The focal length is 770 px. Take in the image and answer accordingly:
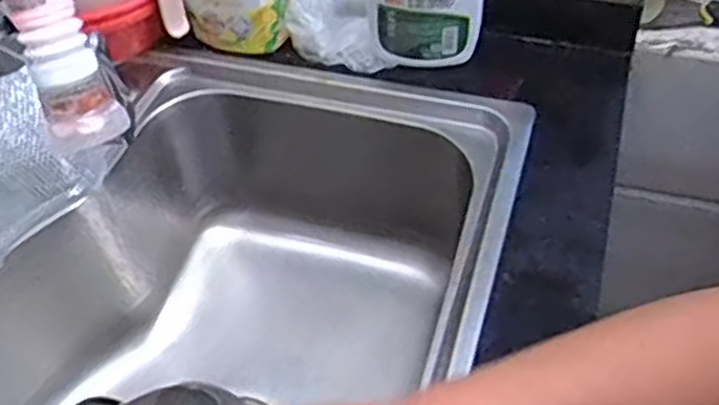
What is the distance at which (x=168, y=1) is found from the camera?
0.691 m

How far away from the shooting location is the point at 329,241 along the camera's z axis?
2.557 feet

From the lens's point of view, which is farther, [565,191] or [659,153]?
[659,153]

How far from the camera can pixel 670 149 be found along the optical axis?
0.774m

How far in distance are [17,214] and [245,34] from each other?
0.988ft

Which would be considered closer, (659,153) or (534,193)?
(534,193)

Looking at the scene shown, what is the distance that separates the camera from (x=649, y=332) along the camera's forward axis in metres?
0.401

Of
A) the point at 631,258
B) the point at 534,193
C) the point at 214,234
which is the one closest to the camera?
the point at 534,193

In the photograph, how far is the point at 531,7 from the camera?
0.696 m

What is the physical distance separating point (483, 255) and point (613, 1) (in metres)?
0.293

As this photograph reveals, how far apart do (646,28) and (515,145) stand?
214 millimetres

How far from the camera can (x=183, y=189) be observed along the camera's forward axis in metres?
0.760

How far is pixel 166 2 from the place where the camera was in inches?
27.15

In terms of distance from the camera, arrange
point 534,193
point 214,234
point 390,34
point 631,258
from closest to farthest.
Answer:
point 534,193
point 390,34
point 214,234
point 631,258

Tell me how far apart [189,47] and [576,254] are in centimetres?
41.4

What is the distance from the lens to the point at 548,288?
54.7 centimetres

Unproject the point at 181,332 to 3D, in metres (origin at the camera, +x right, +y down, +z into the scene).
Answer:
(-0.172, 0.125, 0.759)

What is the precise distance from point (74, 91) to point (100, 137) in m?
0.025

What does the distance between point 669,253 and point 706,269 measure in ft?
0.157

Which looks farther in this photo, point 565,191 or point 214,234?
point 214,234

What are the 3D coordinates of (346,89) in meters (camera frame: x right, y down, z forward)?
(-0.012, -0.102, 0.691)

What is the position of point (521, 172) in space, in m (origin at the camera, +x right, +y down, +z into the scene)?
(0.130, -0.024, 0.616)

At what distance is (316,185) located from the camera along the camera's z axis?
2.496ft
